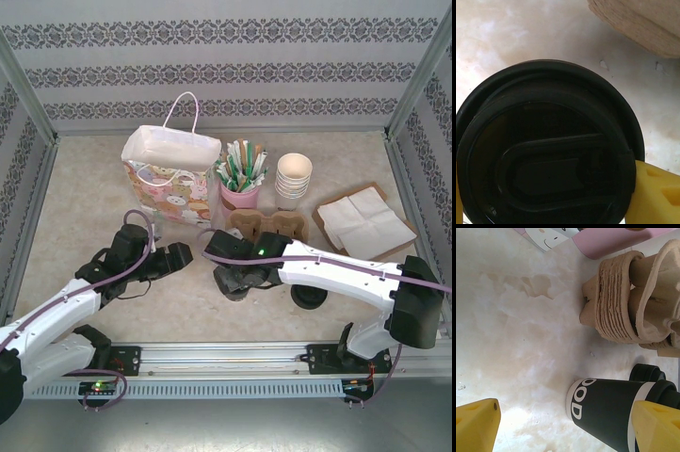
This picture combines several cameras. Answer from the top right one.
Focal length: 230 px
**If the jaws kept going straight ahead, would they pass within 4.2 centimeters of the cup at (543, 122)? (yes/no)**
yes

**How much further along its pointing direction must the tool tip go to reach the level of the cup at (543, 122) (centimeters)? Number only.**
0.5

